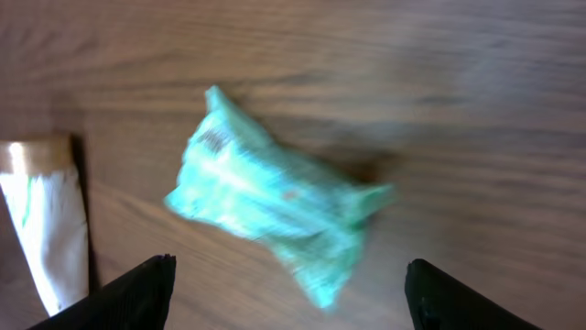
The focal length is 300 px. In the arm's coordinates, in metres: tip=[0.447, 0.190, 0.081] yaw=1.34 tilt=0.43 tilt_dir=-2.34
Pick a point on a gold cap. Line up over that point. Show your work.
Gold cap: pixel (33, 156)
Going straight down, the gripper lands at: (342, 199)
Gap right in the image ≈ -0.234 m
Gap up in the image ≈ 0.010 m
Image right, in the arm's axes = (cos(yaw), sin(yaw)) = (cos(1.34), sin(1.34)) = (0.229, 0.973)
Image up, in the arm's axes = (-sin(yaw), cos(yaw)) = (-0.973, 0.229)
Move = gap right × image right + gap up × image up = -0.234 × (0.229, 0.973) + 0.010 × (-0.973, 0.229) = (-0.063, -0.225) m
Goal = tip + move = (0.447, 0.190) + (-0.063, -0.225) = (0.384, -0.035) m
Length of the move = √((-0.063)² + (-0.225)²) = 0.234 m
Lined up already (within 0.02 m)? 0.234 ≥ 0.02, so no
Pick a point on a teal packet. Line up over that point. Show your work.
Teal packet: pixel (231, 198)
Going straight down, the gripper lands at: (342, 199)
Gap right in the image ≈ -0.069 m
Gap up in the image ≈ -0.007 m
Image right, in the arm's axes = (cos(yaw), sin(yaw)) = (cos(1.34), sin(1.34)) = (0.229, 0.973)
Image up, in the arm's axes = (-sin(yaw), cos(yaw)) = (-0.973, 0.229)
Move = gap right × image right + gap up × image up = -0.069 × (0.229, 0.973) + (-0.007) × (-0.973, 0.229) = (-0.009, -0.069) m
Goal = tip + move = (0.447, 0.190) + (-0.009, -0.069) = (0.438, 0.121) m
Length of the move = √((-0.009)² + (-0.069)²) = 0.070 m
Lined up already (within 0.02 m)? 0.070 ≥ 0.02, so no
